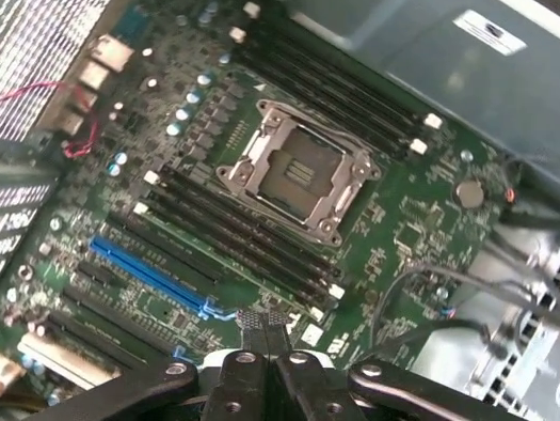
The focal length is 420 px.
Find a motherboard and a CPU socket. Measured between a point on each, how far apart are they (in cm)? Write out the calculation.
Motherboard: at (260, 174), depth ≈ 29.8 cm
CPU socket: at (301, 170), depth ≈ 30.7 cm
Difference in the image plane ≈ 3.0 cm
Depth difference = 30.7 - 29.8 = 0.9 cm
Total distance = √(difference in the image plane² + depth difference²) = √(3.0² + 0.9²) = 3.1 cm
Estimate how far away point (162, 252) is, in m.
0.30
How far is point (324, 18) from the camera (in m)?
0.29
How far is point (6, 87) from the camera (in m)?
0.22
